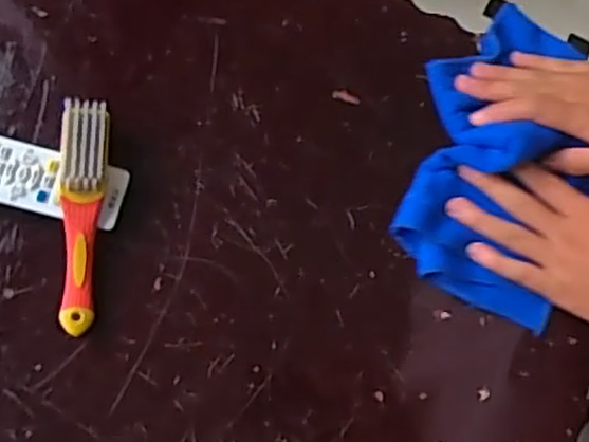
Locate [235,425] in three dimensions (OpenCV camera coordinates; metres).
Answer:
(-0.042, 0.144, 0.508)

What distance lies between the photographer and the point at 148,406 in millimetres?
512

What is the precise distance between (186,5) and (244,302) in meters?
0.247

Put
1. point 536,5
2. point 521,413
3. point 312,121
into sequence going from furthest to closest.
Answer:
point 536,5, point 312,121, point 521,413

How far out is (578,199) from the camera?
1.724 ft

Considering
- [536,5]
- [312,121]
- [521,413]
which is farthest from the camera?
[536,5]

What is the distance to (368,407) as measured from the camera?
51.6cm

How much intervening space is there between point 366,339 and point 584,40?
1118 mm

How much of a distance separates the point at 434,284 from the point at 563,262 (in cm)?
9.4

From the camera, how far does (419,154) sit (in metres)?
0.558

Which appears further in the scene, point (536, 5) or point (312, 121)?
point (536, 5)

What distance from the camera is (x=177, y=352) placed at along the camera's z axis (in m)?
0.521

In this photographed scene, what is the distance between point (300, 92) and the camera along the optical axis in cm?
57.7

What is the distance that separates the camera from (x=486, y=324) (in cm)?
53.2

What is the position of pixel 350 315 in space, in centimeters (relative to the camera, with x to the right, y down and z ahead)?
(4.2, 7.0, 53.3)

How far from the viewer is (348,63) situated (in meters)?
0.584

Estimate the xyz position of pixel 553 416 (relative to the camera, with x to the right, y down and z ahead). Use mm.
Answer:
(187, 141, 516)

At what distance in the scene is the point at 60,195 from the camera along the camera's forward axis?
1.710ft

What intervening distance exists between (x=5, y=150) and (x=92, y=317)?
138mm

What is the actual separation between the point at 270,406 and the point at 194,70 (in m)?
0.267

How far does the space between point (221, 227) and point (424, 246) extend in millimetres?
152

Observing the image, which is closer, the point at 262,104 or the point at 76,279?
the point at 76,279

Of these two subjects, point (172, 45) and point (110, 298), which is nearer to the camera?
point (110, 298)
